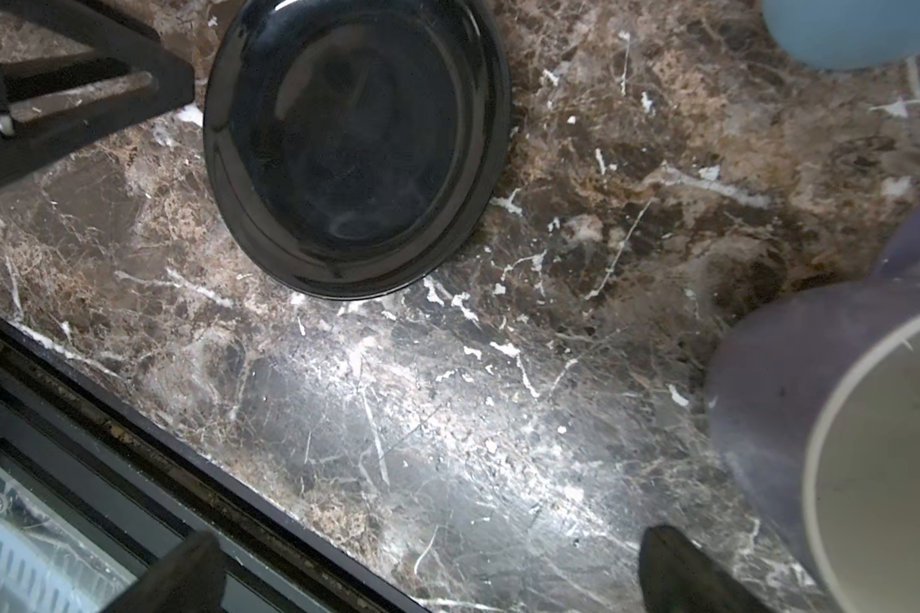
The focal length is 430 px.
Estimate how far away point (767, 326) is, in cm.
14.9
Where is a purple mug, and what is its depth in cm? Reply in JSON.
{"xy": [886, 423], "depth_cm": 16.3}
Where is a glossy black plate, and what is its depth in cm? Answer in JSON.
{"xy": [357, 116], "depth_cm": 20.7}
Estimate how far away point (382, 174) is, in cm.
20.5
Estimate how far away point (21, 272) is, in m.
0.28
